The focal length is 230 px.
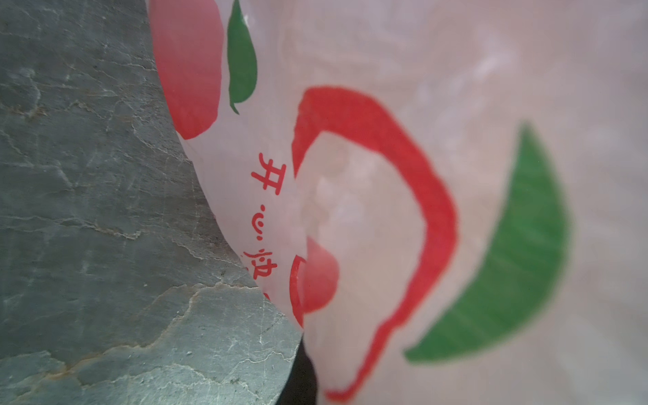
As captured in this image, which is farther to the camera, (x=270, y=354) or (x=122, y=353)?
(x=270, y=354)

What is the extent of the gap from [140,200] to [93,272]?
0.04 meters

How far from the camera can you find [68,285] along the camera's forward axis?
0.12 metres

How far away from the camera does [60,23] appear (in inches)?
5.46

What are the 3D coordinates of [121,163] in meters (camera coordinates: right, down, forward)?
(-0.130, -0.023, 0.145)

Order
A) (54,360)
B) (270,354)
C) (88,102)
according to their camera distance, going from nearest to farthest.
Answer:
1. (54,360)
2. (88,102)
3. (270,354)

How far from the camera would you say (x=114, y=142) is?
145 mm

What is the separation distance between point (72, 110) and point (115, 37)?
58mm

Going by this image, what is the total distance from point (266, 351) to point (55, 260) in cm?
13.6

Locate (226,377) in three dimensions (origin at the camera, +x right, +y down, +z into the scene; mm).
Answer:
(-66, 111, 159)

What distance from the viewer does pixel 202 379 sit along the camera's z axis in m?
0.15

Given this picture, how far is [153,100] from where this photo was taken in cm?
16.2

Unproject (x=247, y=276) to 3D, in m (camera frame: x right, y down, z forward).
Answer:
(-0.059, 0.053, 0.179)

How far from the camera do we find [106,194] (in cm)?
13.9

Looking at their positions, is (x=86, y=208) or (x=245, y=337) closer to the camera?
(x=86, y=208)

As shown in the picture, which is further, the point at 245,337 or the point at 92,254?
the point at 245,337

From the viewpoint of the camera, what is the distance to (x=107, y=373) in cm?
12.8

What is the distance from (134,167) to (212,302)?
99 millimetres

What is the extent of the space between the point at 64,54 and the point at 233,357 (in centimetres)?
21.1

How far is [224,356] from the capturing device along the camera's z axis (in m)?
0.16

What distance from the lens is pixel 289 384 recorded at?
65 millimetres

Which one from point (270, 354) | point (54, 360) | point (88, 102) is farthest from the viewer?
point (270, 354)

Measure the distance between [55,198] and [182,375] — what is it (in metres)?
0.12
